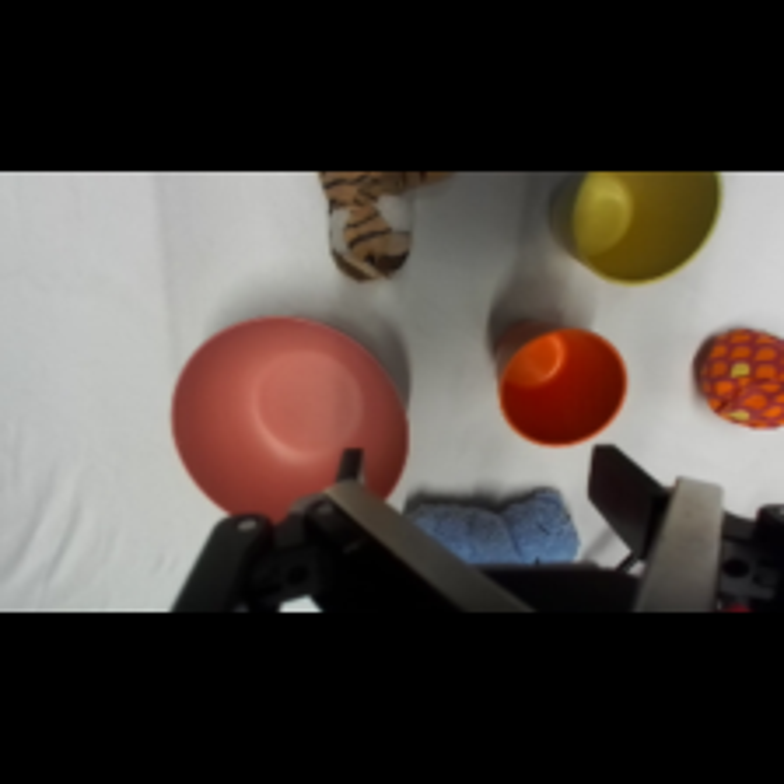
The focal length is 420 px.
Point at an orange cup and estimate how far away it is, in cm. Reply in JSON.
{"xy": [558, 386], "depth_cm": 32.5}
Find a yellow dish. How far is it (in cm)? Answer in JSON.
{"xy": [624, 225], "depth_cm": 29.5}
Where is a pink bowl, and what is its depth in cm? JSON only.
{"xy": [267, 411], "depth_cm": 35.6}
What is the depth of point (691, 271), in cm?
30.6
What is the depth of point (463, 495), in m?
0.380
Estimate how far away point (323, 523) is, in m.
0.101
